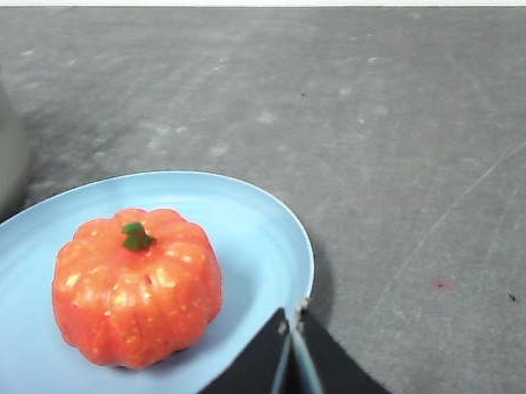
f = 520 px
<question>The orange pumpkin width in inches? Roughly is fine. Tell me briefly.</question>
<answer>My estimate is 3 in.</answer>
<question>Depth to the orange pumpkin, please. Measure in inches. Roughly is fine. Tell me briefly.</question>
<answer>Maybe 9 in.</answer>
